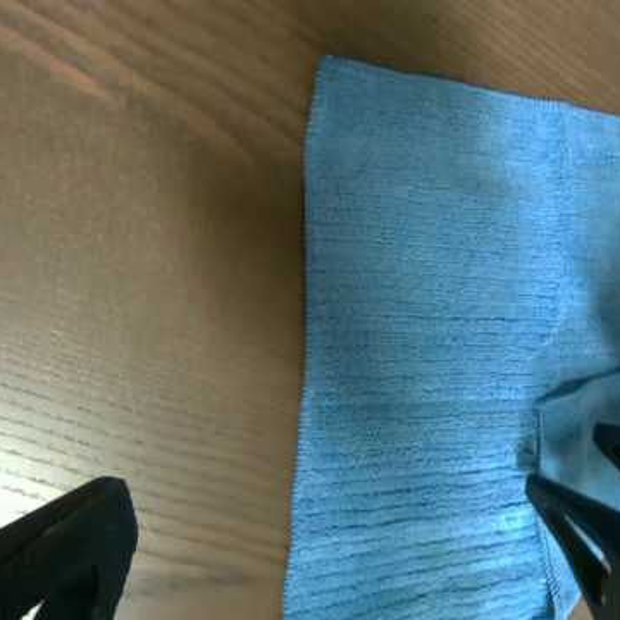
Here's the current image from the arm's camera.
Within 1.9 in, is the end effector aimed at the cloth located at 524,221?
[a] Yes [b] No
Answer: [b]
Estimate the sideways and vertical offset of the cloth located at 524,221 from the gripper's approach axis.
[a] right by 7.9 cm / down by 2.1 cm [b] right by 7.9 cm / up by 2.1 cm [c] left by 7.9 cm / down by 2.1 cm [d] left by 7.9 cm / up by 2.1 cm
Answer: [a]
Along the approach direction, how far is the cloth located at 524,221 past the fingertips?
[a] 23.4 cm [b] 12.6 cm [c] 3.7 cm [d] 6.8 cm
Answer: [a]
